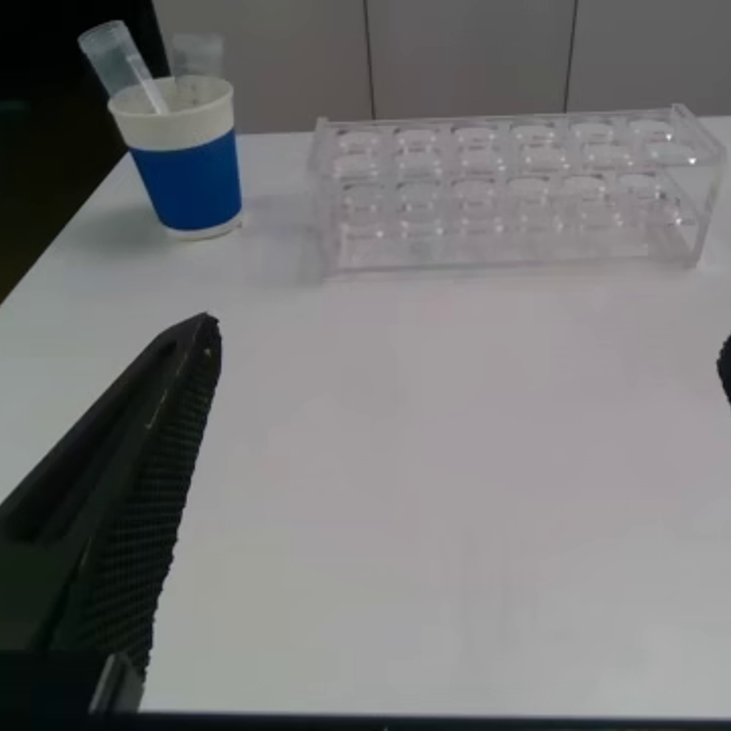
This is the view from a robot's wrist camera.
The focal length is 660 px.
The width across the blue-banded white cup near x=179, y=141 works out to 2.5 inches.
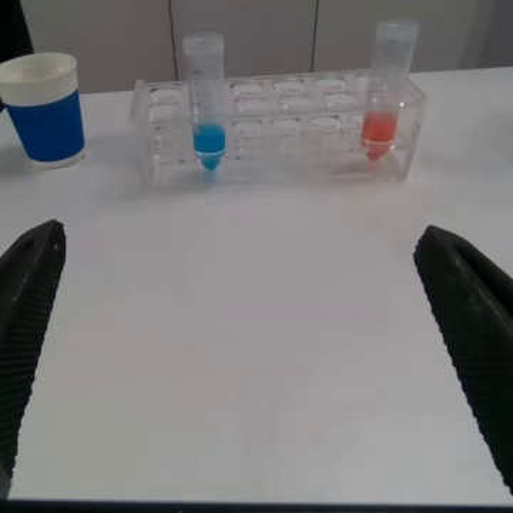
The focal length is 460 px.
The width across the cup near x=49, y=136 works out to 2.5 inches.
